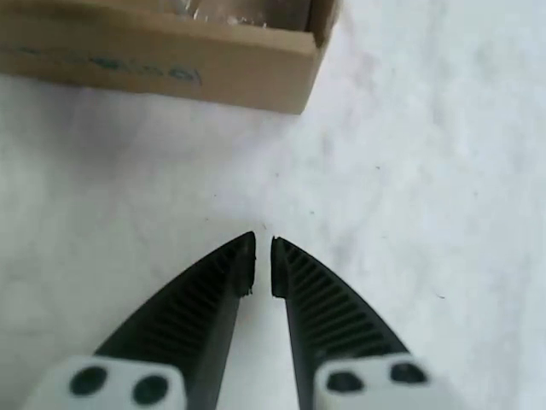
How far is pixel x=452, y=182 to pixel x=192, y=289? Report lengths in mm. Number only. 106
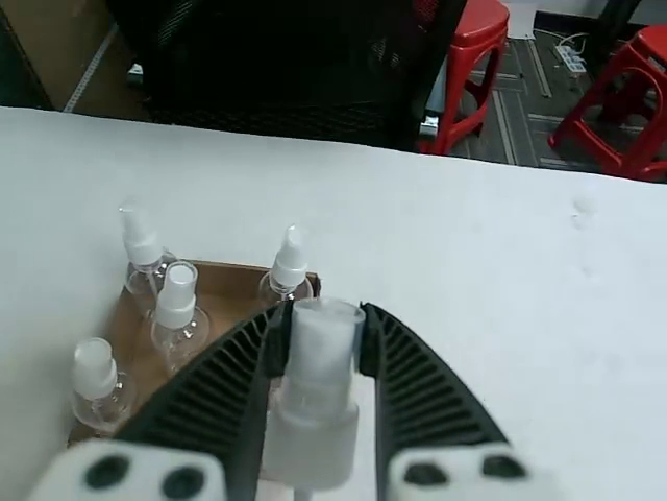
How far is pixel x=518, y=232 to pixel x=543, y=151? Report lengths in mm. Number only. 1411
